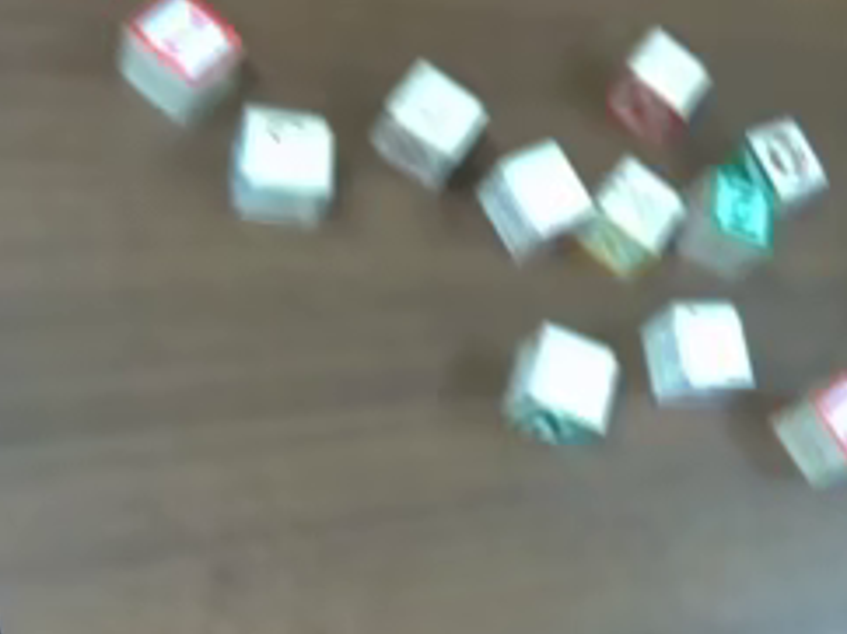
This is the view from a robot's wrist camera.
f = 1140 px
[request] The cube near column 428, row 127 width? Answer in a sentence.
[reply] That'd be about 3.7 cm.
